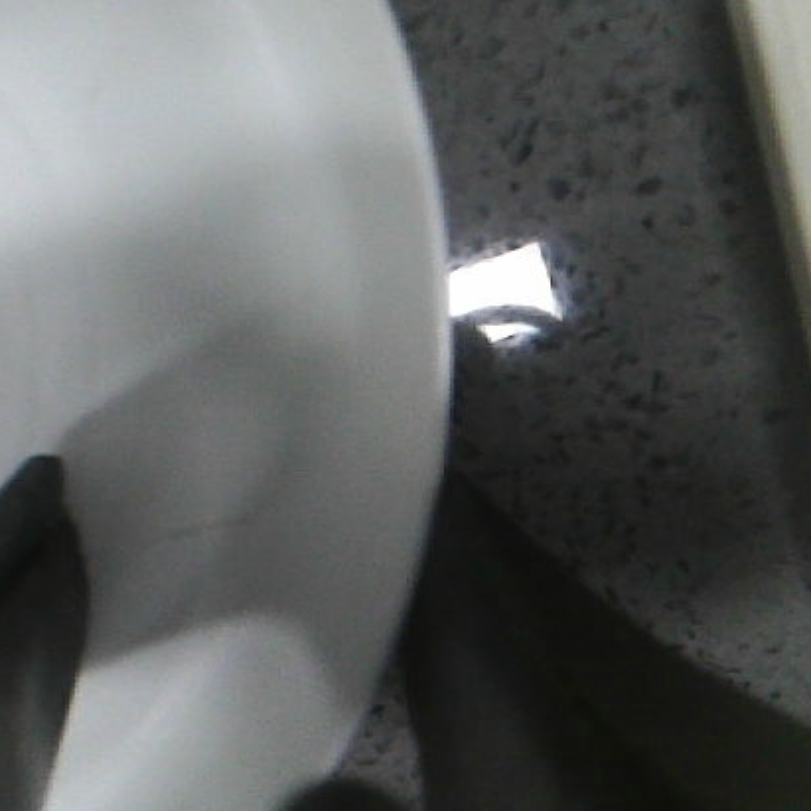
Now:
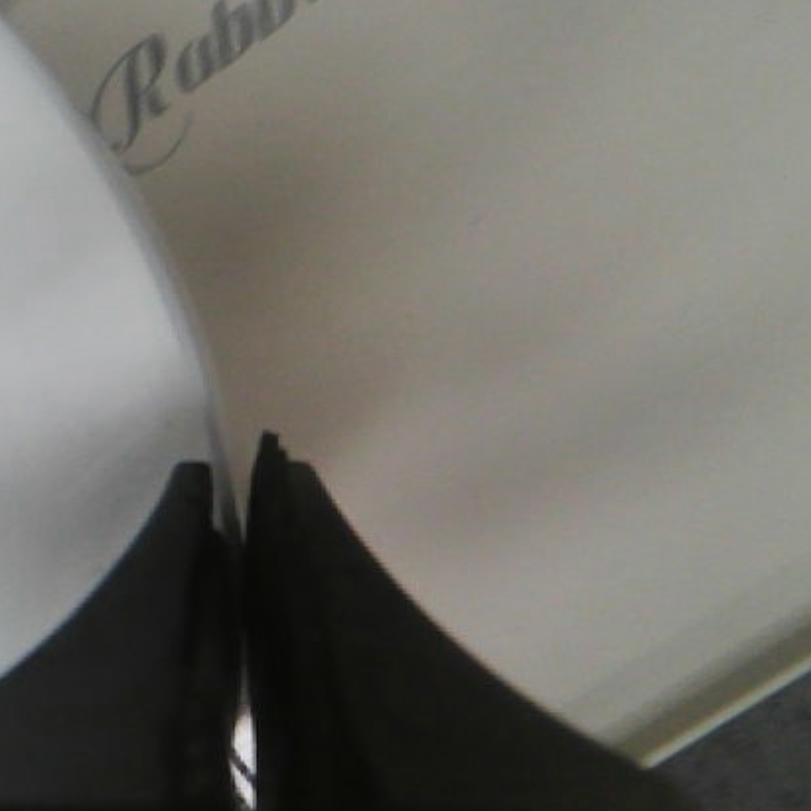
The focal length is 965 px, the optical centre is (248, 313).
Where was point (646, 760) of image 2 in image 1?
out of view
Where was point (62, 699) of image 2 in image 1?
on the gripper
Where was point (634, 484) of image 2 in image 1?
out of view
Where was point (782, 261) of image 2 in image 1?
out of view
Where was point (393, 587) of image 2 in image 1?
on the gripper
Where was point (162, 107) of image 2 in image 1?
out of view
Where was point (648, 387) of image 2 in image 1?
out of view
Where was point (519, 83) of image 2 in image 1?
out of view
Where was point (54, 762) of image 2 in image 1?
on the gripper
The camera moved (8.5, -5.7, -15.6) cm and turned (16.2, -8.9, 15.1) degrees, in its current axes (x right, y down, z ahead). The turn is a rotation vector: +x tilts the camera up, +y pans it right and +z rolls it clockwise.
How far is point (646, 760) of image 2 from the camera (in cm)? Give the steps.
Match in image 1: out of view, so can't triangulate
Depth ≈ 23.2 cm
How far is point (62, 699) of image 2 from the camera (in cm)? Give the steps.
Match in image 1: it moves with the camera, so can't triangulate
Depth ≈ 6.8 cm
